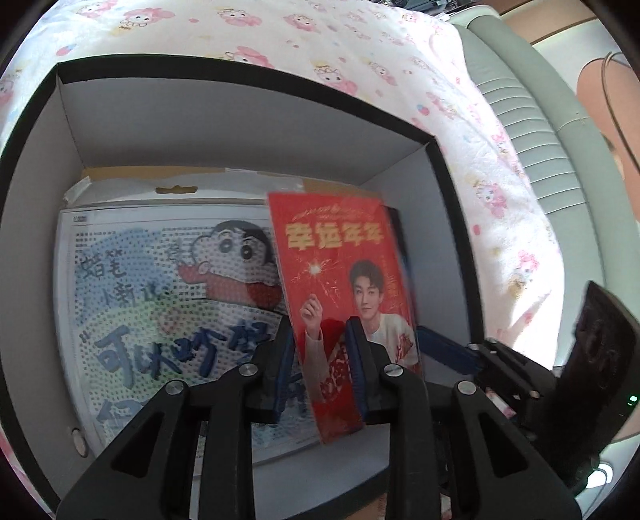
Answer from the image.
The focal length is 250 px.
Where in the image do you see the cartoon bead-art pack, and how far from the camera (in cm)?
(159,296), 10.7 centimeters

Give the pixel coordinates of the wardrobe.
Not in this picture

